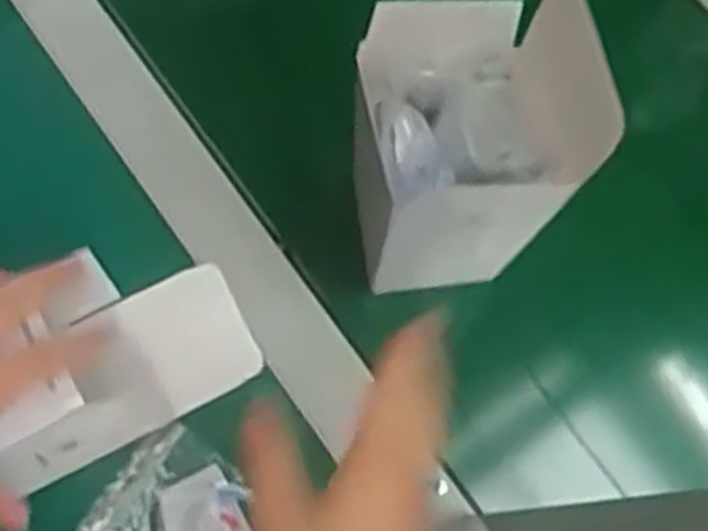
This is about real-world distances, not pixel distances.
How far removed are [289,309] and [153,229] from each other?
0.329 feet

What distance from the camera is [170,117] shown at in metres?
0.635

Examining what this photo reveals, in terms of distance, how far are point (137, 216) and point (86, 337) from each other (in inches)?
6.80

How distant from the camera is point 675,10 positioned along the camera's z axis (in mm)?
718

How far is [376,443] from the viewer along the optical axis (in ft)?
1.192

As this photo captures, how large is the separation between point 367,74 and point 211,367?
0.644 ft

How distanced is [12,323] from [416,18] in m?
0.228

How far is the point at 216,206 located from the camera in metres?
0.650

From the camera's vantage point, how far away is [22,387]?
0.454 metres

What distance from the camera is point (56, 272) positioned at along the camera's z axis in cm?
48.5

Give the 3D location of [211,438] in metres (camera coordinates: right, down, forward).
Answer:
(-0.075, 0.089, 0.533)

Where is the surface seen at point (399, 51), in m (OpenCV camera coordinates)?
(0.020, -0.091, 0.414)

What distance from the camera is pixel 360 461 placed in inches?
14.11

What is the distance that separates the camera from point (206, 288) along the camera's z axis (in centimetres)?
55.0

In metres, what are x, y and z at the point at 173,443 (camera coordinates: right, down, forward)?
(-0.095, 0.092, 0.536)

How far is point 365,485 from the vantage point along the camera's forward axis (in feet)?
1.166
